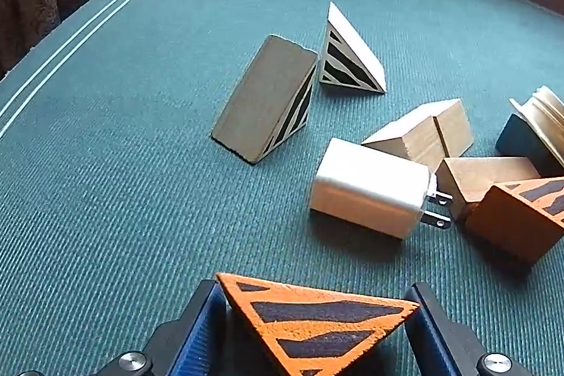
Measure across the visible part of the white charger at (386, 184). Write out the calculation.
Real span: about 3.1 cm
Opposite edges: (373, 229), (395, 156)
Span in pixels = sqrt((395 - 373)^2 + (229 - 156)^2) = 76 px
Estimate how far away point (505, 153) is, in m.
0.200
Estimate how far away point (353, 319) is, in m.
0.095
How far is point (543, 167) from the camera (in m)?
0.185
